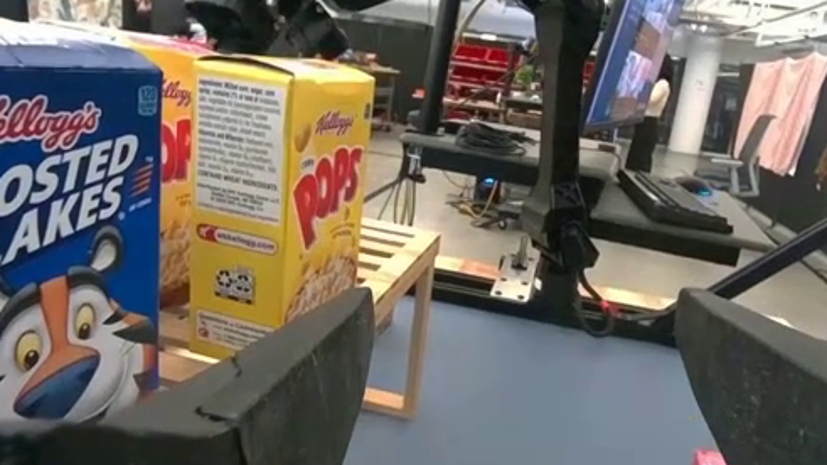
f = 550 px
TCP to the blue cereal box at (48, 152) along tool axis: 0.016 m.
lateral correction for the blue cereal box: Left: 0.102 m.
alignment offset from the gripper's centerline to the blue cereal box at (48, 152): Left: 0.102 m, up: 0.029 m.
